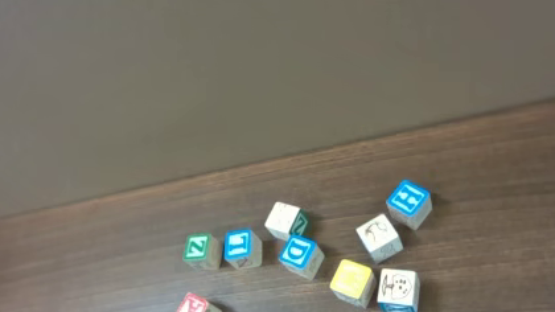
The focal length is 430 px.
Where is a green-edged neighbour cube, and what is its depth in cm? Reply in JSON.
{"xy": [204, 251], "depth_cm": 46.3}
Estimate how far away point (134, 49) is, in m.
0.398
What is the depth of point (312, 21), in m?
0.370
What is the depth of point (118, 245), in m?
0.558
